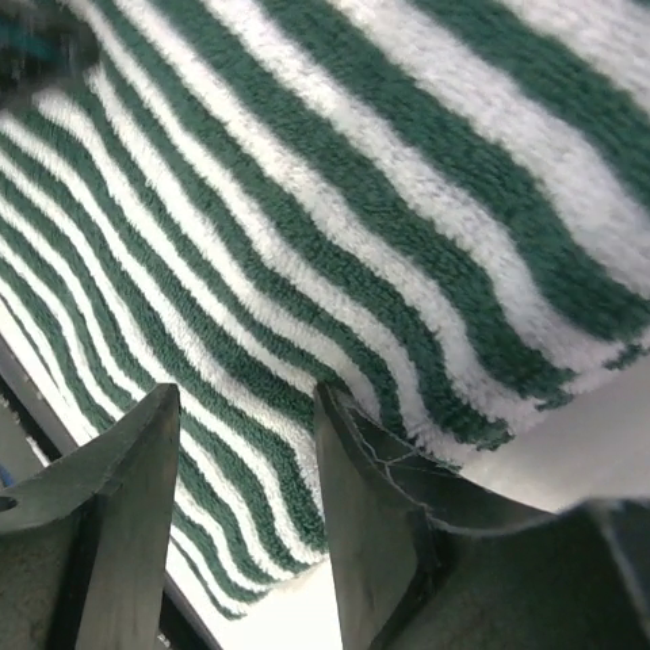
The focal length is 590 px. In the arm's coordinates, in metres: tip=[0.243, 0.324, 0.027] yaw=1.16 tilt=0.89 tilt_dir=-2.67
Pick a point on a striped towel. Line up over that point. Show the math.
Striped towel: at (416, 202)
Where the gripper would land: (271, 380)
Offset right in the image ≈ 0.037 m
Offset up in the image ≈ 0.052 m
Image right, in the arm's axes = (cos(yaw), sin(yaw)) = (cos(1.16), sin(1.16)) = (0.399, 0.917)
Image up, in the arm's axes = (-sin(yaw), cos(yaw)) = (-0.917, 0.399)
Move = offset right · image right + offset up · image up = 0.037 · (0.399, 0.917) + 0.052 · (-0.917, 0.399) = (-0.033, 0.055) m
Goal = tip + move = (0.243, 0.324) + (-0.033, 0.055) = (0.210, 0.379) m
Distance to move = √((-0.033)² + 0.055²) = 0.064 m
Lined up before the move (within 0.02 m)? 0.064 ≥ 0.02, so no
